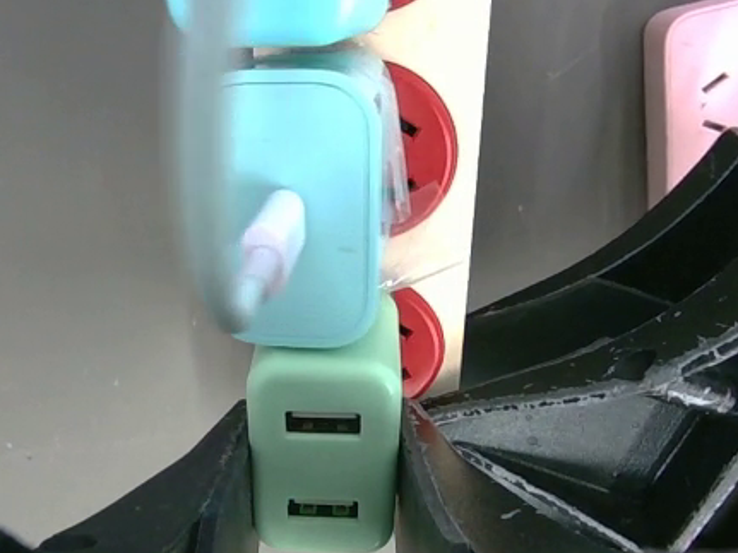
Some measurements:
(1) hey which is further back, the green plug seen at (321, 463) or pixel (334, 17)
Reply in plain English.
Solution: Between the green plug seen at (321, 463) and pixel (334, 17), the object deeper in the scene is the green plug seen at (321, 463).
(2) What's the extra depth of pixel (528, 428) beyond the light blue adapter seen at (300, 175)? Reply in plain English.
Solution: Along the depth axis, pixel (528, 428) lies beyond the light blue adapter seen at (300, 175) by 4.8 cm.
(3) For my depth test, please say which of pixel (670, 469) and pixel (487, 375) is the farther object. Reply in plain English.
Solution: Measured from the camera, the farther of pixel (670, 469) and pixel (487, 375) is pixel (487, 375).
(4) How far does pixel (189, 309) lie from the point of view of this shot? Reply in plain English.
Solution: Pixel (189, 309) appears at a camera distance of 19.1 cm.
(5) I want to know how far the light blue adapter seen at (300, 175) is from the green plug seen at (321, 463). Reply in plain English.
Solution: The real-world distance between the light blue adapter seen at (300, 175) and the green plug seen at (321, 463) is approximately 4.9 cm.
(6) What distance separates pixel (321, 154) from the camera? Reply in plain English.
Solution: Pixel (321, 154) sits 9.8 cm from the camera.
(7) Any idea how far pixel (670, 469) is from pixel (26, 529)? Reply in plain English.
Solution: In the real scene, pixel (670, 469) and pixel (26, 529) are separated by 17.3 cm, point to point.
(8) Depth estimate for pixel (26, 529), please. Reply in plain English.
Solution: The picture puts pixel (26, 529) at a depth of 18.4 cm.
